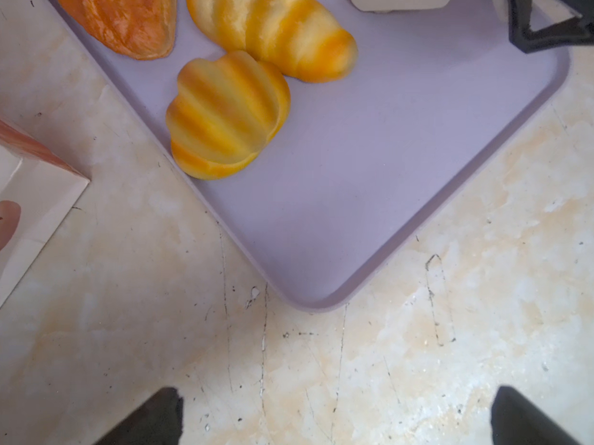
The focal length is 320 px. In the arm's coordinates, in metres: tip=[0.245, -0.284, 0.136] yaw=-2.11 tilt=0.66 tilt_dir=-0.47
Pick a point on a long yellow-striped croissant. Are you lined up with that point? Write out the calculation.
Long yellow-striped croissant: pixel (254, 12)
Going straight down, the gripper lands at: (342, 342)
Offset right in the image ~ -0.057 m
Offset up in the image ~ 0.207 m
Image right, in the arm's axes = (cos(yaw), sin(yaw)) = (cos(-2.11), sin(-2.11)) = (-0.513, -0.858)
Image up, in the arm's axes = (-sin(yaw), cos(yaw)) = (0.858, -0.513)
Move = offset right * image right + offset up * image up = -0.057 * (-0.513, -0.858) + 0.207 * (0.858, -0.513) = (0.207, -0.057) m
Goal = tip + move = (0.245, -0.284) + (0.207, -0.057) = (0.452, -0.341) m
Length of the move = sqrt(0.207**2 + (-0.057)**2) = 0.215 m
Lined up (within 0.02 m)? 0.215 >= 0.02, so no
